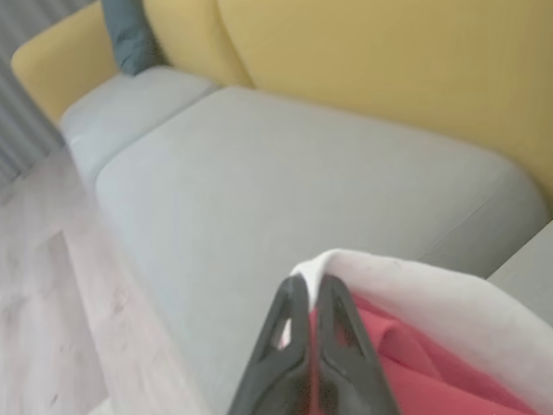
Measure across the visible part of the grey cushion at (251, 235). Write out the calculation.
Real size ≈ 57.3 cm
Opposite edges: (147, 291), (439, 136)
Size in pixels = √((439 − 147)² + (291 − 136)²) = 331 px
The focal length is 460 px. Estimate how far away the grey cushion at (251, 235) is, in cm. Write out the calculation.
Distance from the camera = focal length × real size ÷ size in pixels = 460 × 57.3 ÷ 331 = 79.6 cm
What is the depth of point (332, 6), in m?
0.88
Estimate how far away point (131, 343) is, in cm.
126.9
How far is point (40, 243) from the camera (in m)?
2.07
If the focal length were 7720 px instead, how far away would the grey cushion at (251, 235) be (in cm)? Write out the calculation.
Distance from the camera = focal length × real size ÷ size in pixels = 7720 × 57.3 ÷ 331 = 1336.4 cm
